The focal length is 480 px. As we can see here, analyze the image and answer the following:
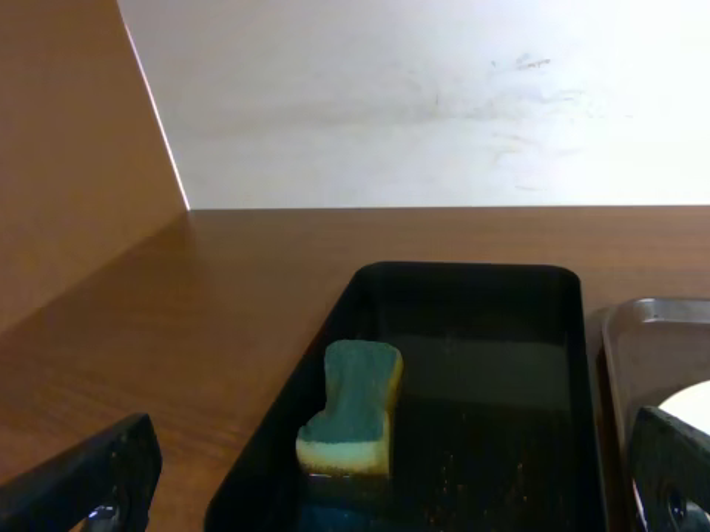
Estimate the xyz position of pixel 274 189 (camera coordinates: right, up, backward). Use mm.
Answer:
(-111, 107, -688)

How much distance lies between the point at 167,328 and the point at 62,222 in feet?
0.702

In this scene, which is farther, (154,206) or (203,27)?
(154,206)

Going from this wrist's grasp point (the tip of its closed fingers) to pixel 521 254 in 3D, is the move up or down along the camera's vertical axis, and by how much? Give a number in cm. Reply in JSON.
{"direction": "up", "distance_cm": 4.5}

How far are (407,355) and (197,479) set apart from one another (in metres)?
0.169

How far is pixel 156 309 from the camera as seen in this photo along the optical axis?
0.512 meters

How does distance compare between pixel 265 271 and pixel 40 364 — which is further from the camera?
pixel 265 271

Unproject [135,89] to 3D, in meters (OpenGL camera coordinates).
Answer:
(-0.287, 0.233, -0.656)

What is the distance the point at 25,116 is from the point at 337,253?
14.02 inches

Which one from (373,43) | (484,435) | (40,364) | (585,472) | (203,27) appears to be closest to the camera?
(585,472)

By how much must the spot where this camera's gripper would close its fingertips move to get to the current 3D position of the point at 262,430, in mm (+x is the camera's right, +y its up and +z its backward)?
(-59, -60, -183)

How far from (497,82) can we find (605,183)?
6.89 inches

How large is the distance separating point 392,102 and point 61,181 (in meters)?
0.390

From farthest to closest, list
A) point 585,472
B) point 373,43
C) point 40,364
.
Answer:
point 373,43, point 40,364, point 585,472

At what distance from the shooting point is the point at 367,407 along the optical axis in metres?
0.296

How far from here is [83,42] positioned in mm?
588

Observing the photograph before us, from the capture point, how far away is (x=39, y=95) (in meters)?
0.544

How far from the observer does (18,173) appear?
1.732ft

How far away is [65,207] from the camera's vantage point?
0.576 metres

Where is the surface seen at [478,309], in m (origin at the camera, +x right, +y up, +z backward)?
(0.108, -0.038, -0.410)

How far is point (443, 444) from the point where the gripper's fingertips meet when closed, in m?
0.224

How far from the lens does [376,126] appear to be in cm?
59.5

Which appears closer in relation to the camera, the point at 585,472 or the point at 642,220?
the point at 585,472

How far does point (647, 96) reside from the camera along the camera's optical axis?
48.3 centimetres

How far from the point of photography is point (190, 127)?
683 mm

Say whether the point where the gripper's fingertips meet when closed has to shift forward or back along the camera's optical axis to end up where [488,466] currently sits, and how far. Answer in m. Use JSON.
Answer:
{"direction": "forward", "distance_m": 0.184}

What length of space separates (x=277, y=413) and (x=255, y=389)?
92 mm
